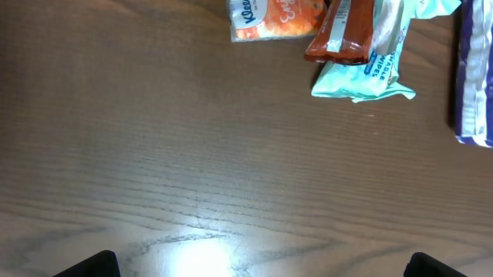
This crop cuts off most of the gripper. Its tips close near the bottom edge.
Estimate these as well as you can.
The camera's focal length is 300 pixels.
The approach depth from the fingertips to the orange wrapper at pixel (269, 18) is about 175 millimetres.
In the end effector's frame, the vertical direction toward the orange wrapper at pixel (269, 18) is up.
